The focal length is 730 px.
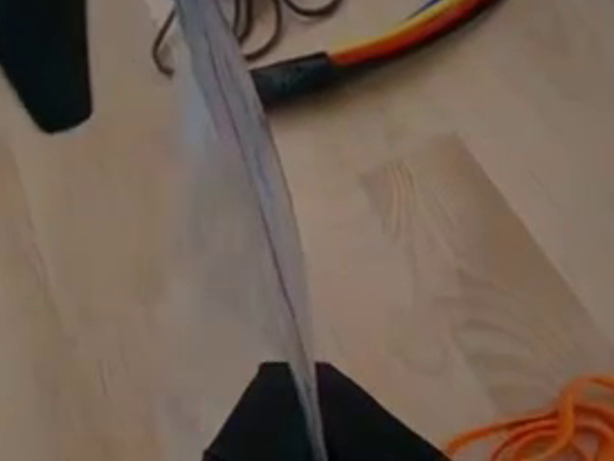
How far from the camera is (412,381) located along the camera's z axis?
0.807 ft

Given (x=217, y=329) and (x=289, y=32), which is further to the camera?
(x=289, y=32)

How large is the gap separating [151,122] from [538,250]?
169 millimetres

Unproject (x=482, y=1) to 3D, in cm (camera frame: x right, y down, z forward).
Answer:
(7.2, -9.5, 31.3)

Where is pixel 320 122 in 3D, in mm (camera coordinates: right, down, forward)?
(5, -44, 304)

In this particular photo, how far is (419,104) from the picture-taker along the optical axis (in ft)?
0.99

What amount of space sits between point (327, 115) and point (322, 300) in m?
0.08

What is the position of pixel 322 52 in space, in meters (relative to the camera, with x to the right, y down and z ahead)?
(0.006, -0.072, 0.303)

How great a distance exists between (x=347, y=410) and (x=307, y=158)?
21.5cm

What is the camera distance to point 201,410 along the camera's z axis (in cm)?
25.2

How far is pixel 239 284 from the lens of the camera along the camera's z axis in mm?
274

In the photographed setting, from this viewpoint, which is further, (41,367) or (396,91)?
(396,91)

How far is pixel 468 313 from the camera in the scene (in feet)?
0.83

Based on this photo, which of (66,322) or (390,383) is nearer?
(390,383)

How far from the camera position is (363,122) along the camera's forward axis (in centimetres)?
30.1

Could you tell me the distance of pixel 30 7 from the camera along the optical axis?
0.09 metres

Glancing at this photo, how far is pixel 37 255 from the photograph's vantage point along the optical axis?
0.968ft

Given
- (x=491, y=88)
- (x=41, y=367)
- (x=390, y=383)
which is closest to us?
(x=390, y=383)

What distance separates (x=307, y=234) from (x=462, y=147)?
6.9 centimetres

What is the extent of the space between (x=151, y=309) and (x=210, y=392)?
0.04 m

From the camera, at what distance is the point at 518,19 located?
1.028ft

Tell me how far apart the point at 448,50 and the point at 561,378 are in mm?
144

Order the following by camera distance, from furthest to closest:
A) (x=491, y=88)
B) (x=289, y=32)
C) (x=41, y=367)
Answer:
(x=289, y=32) > (x=491, y=88) > (x=41, y=367)
